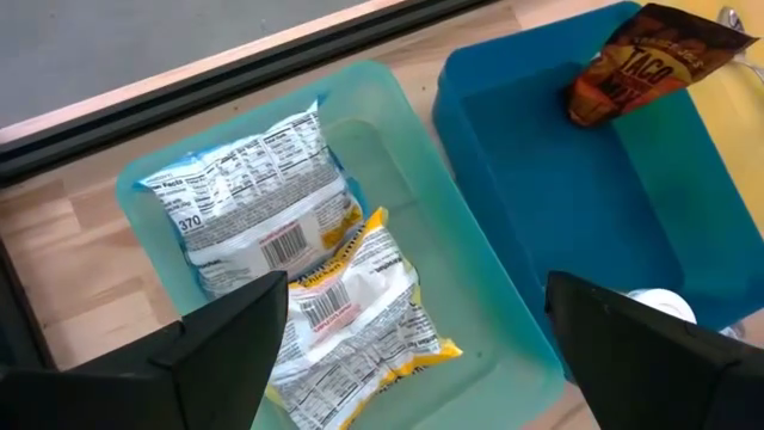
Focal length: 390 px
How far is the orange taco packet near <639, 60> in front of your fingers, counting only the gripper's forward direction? around 20.9 centimeters
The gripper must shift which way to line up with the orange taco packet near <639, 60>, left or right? right
